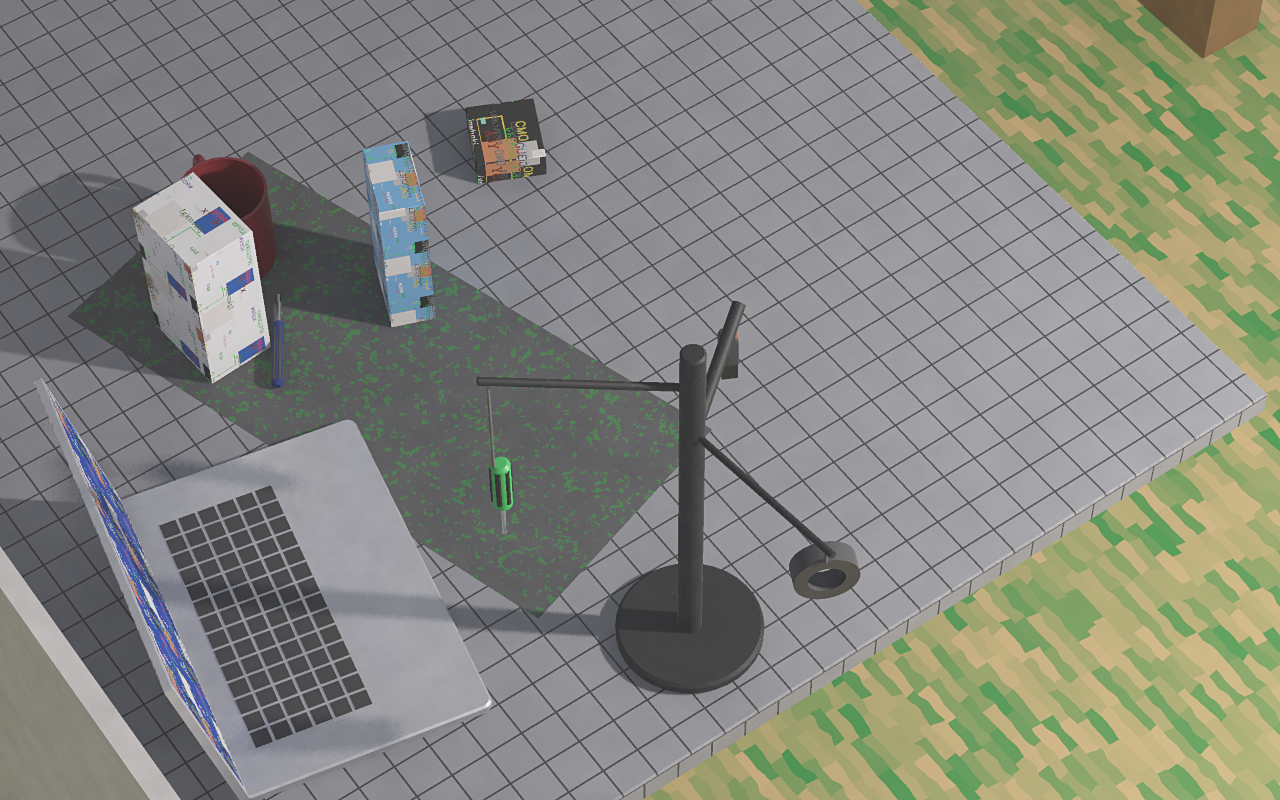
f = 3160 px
The screwdriver located at (278, 348) sits 3.07 meters from the camera.
Checking the box located at (202, 277) against point (981, 649), the farther from the camera turns out to be point (981, 649).
Relative to the camera, point (346, 508) sits at a depth of 2.96 meters.
The distance from the camera to point (1102, 345) comes out to 3.09 meters.
The distance between the lens and point (385, 488) is 2.97 meters.
